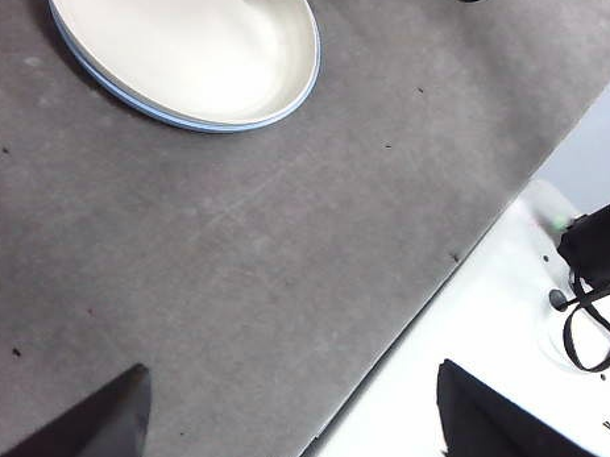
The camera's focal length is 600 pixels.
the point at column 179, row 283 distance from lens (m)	0.371
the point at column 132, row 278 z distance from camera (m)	0.358
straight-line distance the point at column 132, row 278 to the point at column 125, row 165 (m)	0.077
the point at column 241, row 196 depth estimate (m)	0.417
